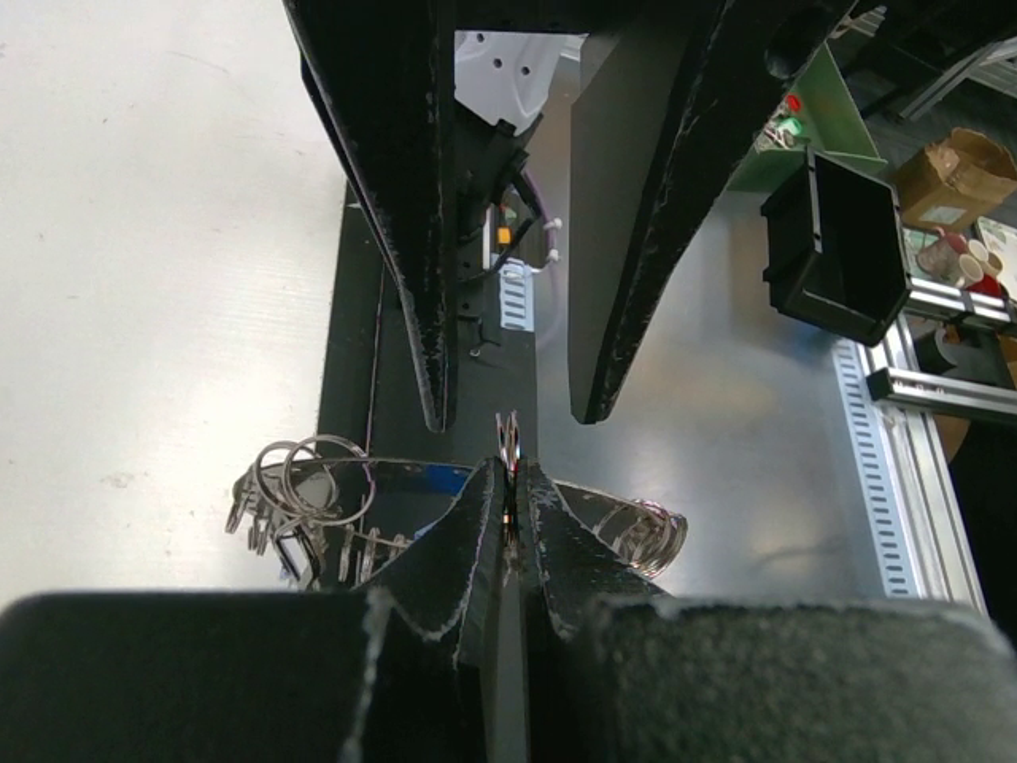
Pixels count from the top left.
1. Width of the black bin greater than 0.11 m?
Yes.
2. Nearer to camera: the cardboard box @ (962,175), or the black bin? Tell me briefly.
The black bin.
